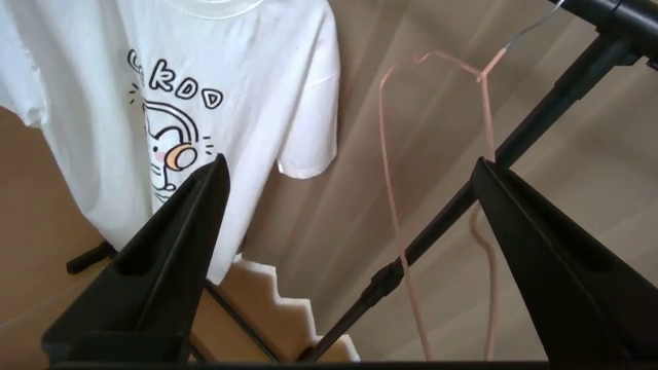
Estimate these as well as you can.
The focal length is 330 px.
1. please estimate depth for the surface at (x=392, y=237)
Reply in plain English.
0.809 m, roughly.
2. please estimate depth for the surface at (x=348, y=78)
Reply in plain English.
0.644 m, roughly.
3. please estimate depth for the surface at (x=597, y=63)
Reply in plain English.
0.226 m, roughly.
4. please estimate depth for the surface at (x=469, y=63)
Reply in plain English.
0.501 m, roughly.
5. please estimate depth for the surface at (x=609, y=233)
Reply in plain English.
0.493 m, roughly.
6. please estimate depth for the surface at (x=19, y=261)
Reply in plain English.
1.015 m, roughly.
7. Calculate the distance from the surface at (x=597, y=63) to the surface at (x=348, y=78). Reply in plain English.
About 0.460 m.
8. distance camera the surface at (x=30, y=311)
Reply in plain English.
I'd estimate 0.947 m.
